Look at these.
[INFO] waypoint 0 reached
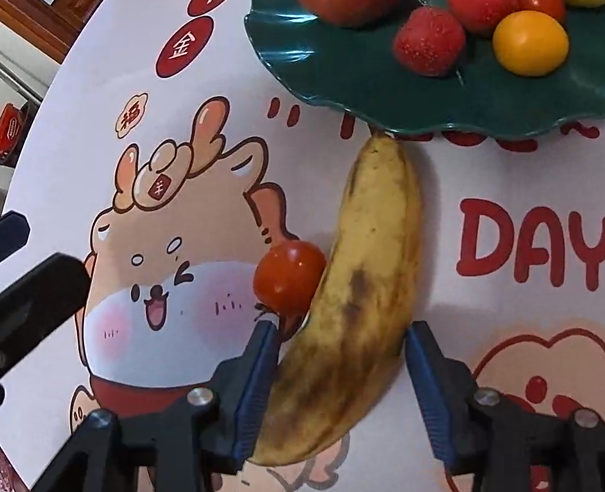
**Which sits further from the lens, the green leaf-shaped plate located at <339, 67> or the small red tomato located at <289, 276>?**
green leaf-shaped plate

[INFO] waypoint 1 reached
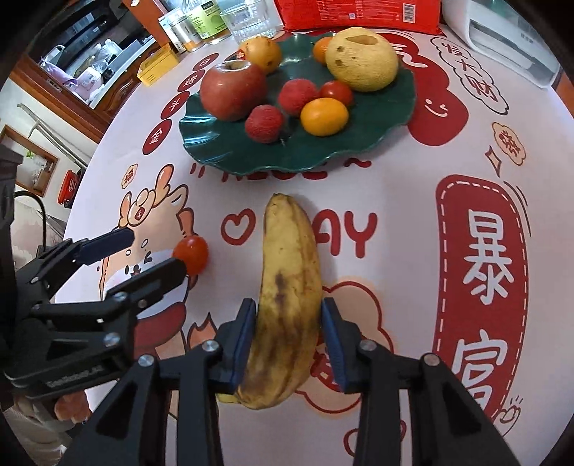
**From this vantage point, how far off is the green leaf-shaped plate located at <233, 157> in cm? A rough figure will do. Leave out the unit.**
16

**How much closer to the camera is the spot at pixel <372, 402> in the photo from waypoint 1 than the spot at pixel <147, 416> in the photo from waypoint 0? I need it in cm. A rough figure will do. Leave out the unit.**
3

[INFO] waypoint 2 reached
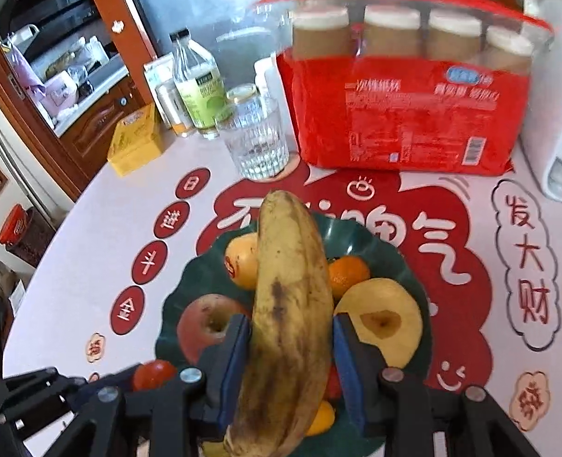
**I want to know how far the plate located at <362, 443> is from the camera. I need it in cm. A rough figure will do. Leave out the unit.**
15

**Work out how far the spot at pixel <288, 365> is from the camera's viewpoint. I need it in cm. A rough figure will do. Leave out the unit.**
10

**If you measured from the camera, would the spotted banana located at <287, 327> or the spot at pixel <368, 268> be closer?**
spotted banana located at <287, 327>

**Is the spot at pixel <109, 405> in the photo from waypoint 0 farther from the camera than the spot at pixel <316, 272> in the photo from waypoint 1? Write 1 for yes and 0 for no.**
1

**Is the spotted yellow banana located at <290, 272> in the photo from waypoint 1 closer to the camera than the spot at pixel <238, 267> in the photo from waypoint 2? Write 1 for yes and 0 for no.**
1

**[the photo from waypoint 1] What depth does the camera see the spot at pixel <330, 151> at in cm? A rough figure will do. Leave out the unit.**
13

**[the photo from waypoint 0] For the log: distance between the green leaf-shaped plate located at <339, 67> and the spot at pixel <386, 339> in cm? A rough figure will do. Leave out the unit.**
13

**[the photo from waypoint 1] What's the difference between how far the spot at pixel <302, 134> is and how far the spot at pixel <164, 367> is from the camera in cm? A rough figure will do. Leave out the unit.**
10

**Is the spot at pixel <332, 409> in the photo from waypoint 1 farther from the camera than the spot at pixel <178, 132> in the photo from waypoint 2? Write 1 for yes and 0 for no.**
0

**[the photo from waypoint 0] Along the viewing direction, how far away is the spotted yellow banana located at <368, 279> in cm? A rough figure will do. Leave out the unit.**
11

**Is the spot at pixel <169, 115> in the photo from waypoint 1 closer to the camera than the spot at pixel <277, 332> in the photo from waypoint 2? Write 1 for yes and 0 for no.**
0

